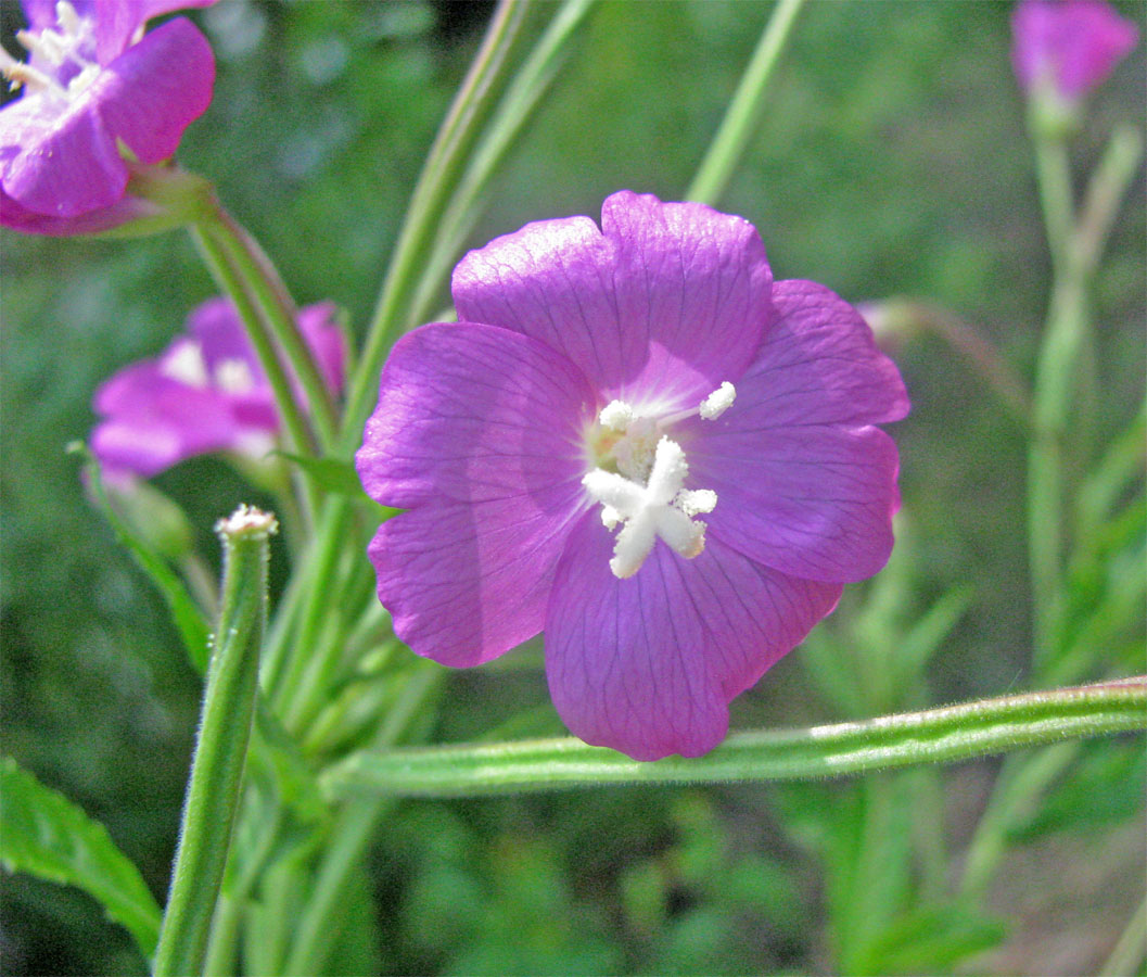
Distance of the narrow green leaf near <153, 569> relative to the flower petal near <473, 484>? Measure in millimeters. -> around 21 mm
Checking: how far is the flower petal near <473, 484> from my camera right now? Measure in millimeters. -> around 84 mm
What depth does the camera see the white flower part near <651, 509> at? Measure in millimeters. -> around 88 mm
